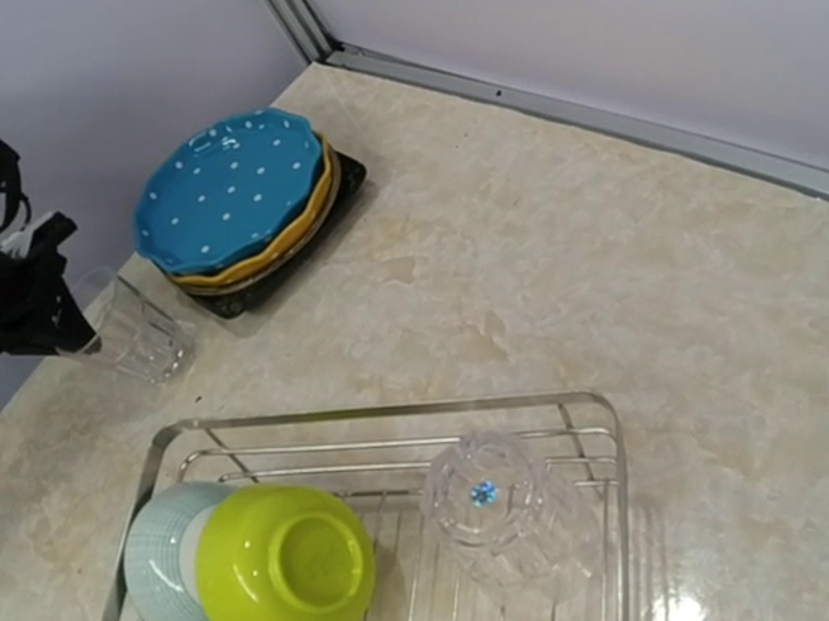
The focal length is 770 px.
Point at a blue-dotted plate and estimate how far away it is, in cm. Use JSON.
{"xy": [236, 182], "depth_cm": 70.8}
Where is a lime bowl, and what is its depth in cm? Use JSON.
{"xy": [285, 555], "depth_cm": 40.7}
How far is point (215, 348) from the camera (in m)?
0.672
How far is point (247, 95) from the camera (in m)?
0.900
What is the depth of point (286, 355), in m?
0.636
